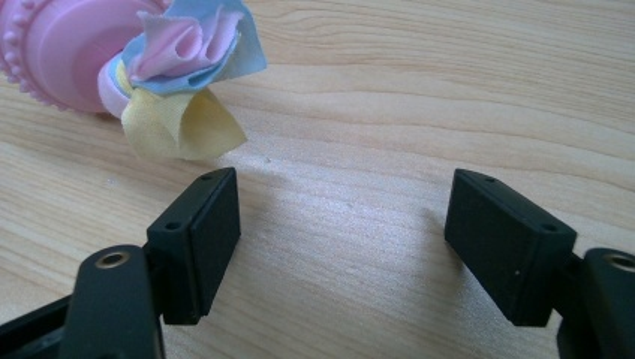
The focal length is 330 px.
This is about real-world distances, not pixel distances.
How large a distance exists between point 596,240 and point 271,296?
0.101 metres

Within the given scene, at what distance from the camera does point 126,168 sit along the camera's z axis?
11.4 cm

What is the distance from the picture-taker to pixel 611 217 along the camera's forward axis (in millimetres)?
104

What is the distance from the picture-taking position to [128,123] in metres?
0.086

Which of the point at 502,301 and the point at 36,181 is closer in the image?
the point at 502,301

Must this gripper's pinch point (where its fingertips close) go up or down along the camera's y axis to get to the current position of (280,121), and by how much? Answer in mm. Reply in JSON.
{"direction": "up", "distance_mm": 28}

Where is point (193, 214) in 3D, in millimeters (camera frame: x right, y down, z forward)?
(-24, 7, 63)

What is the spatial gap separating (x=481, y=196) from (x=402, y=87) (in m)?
0.070

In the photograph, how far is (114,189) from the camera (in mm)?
111

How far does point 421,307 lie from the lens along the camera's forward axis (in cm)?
9.1

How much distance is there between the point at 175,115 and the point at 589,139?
0.140m

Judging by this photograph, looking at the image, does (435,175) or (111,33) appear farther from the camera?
(435,175)

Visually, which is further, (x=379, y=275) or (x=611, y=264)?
(x=379, y=275)

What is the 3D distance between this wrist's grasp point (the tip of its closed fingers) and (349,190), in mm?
5

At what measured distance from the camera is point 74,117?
0.412ft

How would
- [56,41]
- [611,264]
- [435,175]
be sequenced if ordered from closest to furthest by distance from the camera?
[611,264]
[56,41]
[435,175]

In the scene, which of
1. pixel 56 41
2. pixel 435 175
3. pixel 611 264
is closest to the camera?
pixel 611 264

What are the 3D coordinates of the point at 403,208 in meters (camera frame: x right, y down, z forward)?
(0.028, 0.010, 0.106)

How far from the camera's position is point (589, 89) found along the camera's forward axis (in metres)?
0.131

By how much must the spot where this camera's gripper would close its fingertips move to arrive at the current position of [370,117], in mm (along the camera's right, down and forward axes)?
(12, -30, 12)

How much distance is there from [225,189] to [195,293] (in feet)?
0.086

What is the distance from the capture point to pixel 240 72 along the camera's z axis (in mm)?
83

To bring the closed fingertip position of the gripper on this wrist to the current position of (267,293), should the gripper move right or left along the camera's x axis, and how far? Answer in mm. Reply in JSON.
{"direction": "left", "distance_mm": 23}

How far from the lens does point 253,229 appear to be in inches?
4.06

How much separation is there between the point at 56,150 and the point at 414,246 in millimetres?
130

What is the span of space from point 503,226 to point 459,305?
34 millimetres

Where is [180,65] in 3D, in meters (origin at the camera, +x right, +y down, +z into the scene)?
(-0.031, -0.026, 0.073)
